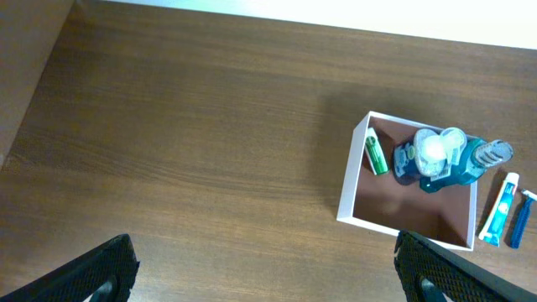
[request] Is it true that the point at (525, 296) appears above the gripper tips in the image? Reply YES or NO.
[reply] NO.
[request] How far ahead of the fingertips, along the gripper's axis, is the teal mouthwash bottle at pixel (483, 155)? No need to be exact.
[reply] That'd be 27 centimeters.
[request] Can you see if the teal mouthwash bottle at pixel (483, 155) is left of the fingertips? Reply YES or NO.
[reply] NO
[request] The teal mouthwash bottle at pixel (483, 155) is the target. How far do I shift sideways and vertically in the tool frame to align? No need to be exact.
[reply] Move the gripper 30 centimeters to the right and 10 centimeters down.
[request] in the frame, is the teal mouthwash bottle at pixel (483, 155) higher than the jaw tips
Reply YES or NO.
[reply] YES.
